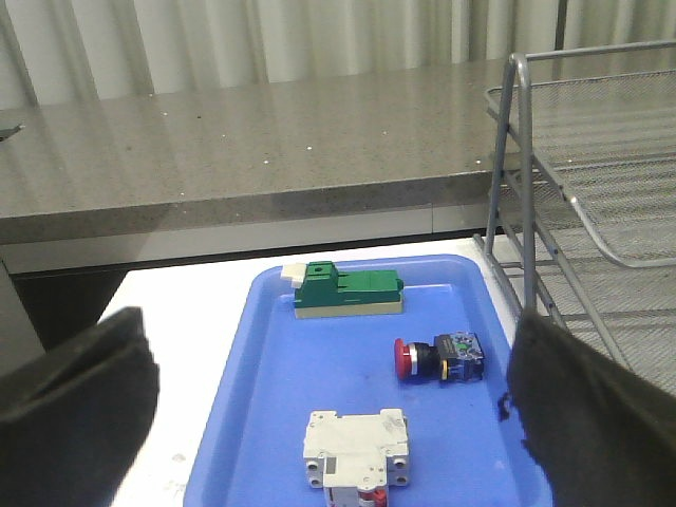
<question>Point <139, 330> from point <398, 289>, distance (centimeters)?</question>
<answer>48.7</answer>
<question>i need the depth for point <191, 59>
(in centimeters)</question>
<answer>119.6</answer>
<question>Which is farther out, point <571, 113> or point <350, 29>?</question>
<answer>point <350, 29></answer>
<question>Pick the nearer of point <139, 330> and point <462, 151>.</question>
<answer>point <139, 330></answer>
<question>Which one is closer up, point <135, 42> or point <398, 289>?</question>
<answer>point <398, 289></answer>
